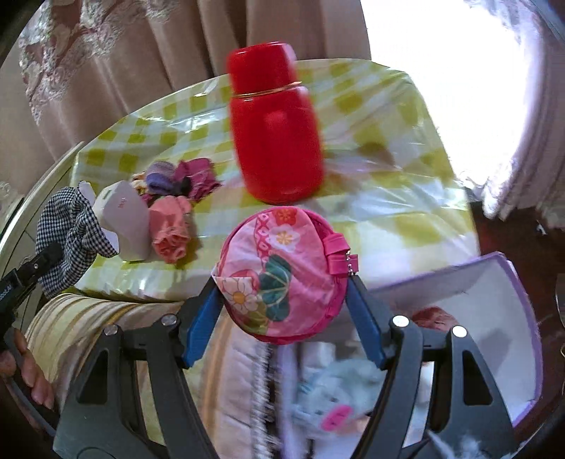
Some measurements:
Question: What depth would a depth sensor at the camera report for pixel x=187, y=294? Reply in plain English.
Answer: Its depth is about 25 cm.

Question: What's the camera's distance to pixel x=286, y=379? Reply in plain English.
Answer: Its depth is about 16 cm.

Question: I'm checking: pixel x=238, y=293 further than 20 cm from the camera?
Answer: no

Question: Quick one: depth of pixel x=264, y=358? Reply in plain English.
Answer: Pixel x=264, y=358 sits about 18 cm away.

Question: Give me the range from the camera to pixel x=277, y=404. Reply in plain English.
Answer: 14 cm, roughly.

Question: Does pixel x=289, y=302 appear closer to the camera than pixel x=369, y=212 in this picture?
Answer: yes

